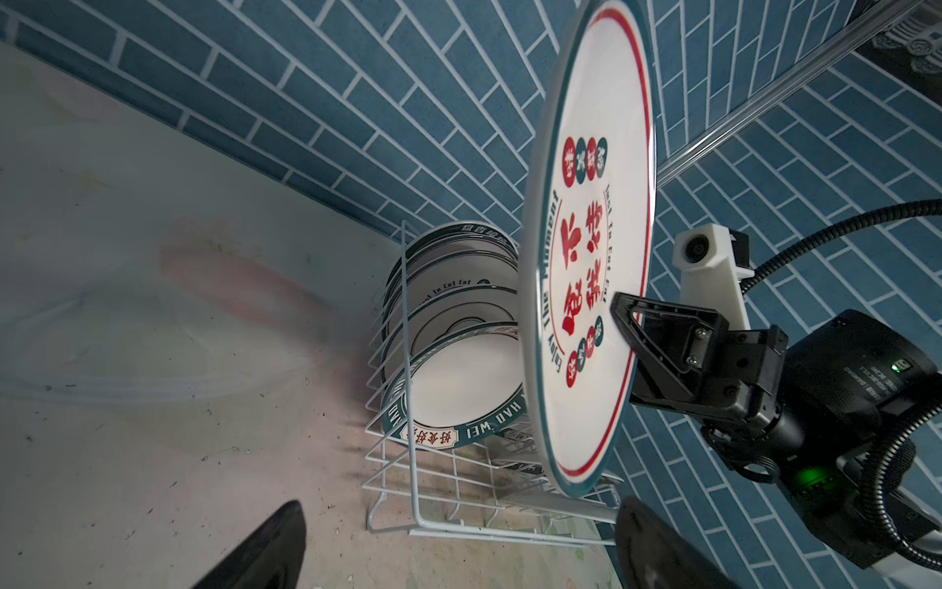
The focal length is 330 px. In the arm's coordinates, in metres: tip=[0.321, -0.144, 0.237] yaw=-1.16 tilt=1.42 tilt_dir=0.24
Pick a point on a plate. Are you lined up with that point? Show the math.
Plate: at (590, 187)
Where the gripper would land if lowered straight down: below the image
Gap right in the image: about 0.010 m
Gap up in the image: about 0.119 m
Image right, in the arm's axes = (cos(yaw), sin(yaw)) = (cos(-1.16), sin(-1.16)) = (0.399, -0.917)
Image up, in the arm's axes = (-sin(yaw), cos(yaw)) = (0.917, 0.399)
Move = gap right * image right + gap up * image up = 0.010 * (0.399, -0.917) + 0.119 * (0.917, 0.399) = (0.113, 0.038) m
Target = tip + move = (0.321, -0.144) + (0.113, 0.038) = (0.434, -0.106) m
Length of the move = sqrt(0.113^2 + 0.038^2) = 0.119 m
Lined up (within 0.02 m)? 0.119 >= 0.02, so no
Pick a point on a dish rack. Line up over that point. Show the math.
Dish rack: at (476, 492)
Where the gripper would land if lowered straight down: below the image
Gap right in the image: about 0.292 m
Gap up in the image: about 0.173 m
Image right, in the arm's axes = (cos(yaw), sin(yaw)) = (cos(-1.16), sin(-1.16)) = (0.399, -0.917)
Image up, in the arm's axes = (-sin(yaw), cos(yaw)) = (0.917, 0.399)
Move = gap right * image right + gap up * image up = 0.292 * (0.399, -0.917) + 0.173 * (0.917, 0.399) = (0.275, -0.199) m
Target = tip + move = (0.321, -0.144) + (0.275, -0.199) = (0.596, -0.343) m
Length of the move = sqrt(0.275^2 + (-0.199)^2) = 0.339 m
Lined up before the move (within 0.02 m)? 0.339 >= 0.02, so no
